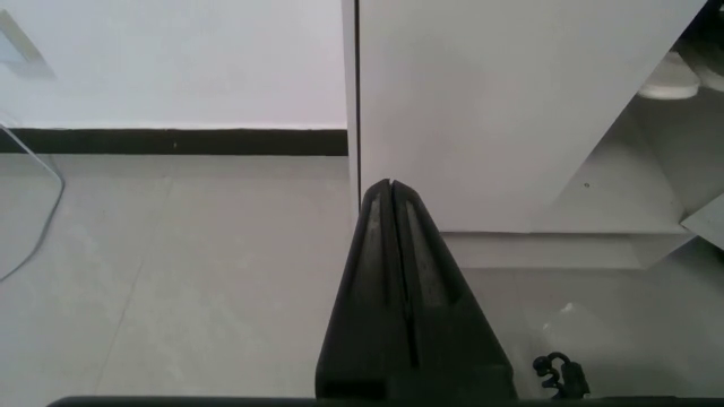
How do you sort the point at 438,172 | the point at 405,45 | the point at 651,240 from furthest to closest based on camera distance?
the point at 651,240, the point at 438,172, the point at 405,45

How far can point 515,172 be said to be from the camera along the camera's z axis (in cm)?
38.5

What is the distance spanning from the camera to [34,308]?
1.771ft

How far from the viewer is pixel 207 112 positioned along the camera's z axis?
62.1 centimetres

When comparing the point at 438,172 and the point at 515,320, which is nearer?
the point at 438,172

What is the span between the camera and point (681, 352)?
0.509 meters

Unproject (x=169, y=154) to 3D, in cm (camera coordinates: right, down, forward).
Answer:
(-35.4, -9.9, 68.5)

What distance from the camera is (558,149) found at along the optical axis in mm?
356

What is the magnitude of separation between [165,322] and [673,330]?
73.0 cm

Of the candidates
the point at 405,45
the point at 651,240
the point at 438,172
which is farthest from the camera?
the point at 651,240

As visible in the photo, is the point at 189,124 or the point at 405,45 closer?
the point at 405,45

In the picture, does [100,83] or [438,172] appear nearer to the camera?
[438,172]

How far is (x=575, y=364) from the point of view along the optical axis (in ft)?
1.614

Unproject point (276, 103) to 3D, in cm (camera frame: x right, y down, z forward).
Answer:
(-13.7, -17.2, 60.8)

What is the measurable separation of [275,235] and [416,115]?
0.362 meters

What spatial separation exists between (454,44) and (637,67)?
0.145m

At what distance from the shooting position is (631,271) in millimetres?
574

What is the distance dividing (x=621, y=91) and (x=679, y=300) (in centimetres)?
43.6

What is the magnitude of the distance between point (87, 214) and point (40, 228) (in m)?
0.073

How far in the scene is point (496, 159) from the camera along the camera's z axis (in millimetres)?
371

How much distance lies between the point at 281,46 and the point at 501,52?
1.155 feet

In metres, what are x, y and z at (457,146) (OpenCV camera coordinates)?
(0.094, -0.059, 0.355)

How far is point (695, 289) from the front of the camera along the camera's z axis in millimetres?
558
